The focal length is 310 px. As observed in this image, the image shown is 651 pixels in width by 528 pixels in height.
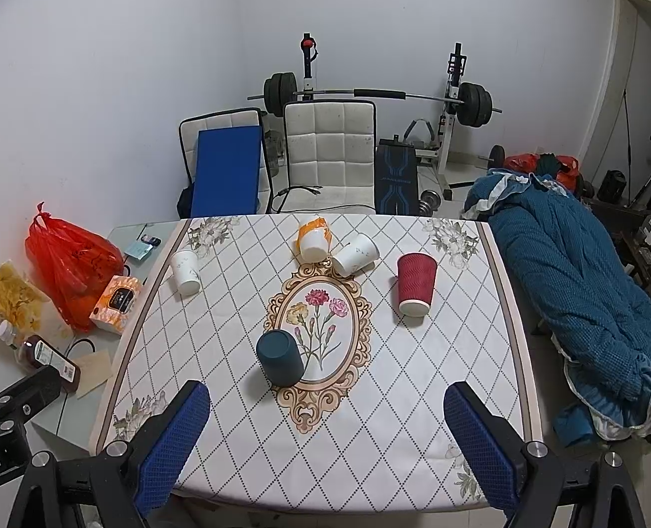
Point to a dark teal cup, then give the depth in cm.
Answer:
(279, 359), 44.4 cm

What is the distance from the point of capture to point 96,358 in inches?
21.65

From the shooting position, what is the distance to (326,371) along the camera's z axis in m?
0.528

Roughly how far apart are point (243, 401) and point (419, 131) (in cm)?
233.1

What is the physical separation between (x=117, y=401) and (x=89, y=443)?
123 millimetres

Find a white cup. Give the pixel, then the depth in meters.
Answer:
(355,254), 0.643 meters

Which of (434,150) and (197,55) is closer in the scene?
(197,55)

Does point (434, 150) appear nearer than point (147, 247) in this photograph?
No

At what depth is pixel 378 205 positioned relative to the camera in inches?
69.53

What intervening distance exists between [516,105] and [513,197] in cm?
113.2

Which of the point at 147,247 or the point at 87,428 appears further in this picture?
the point at 147,247

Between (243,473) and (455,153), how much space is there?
105.93 inches

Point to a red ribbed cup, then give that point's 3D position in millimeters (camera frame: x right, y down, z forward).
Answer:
[416, 284], at (174, 37, 570)

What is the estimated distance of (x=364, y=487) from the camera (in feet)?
1.260

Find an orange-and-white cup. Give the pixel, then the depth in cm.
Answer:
(314, 239), 66.9 cm

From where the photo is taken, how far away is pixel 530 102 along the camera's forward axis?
6.080 feet

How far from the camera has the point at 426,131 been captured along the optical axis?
219.5 cm

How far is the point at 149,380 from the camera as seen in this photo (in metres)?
0.520

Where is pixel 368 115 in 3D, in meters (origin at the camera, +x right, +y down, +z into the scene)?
(0.183, -0.641, 1.200)

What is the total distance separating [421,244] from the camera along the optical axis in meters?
0.736

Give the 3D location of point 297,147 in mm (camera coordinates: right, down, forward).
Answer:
(-127, -529, 1320)
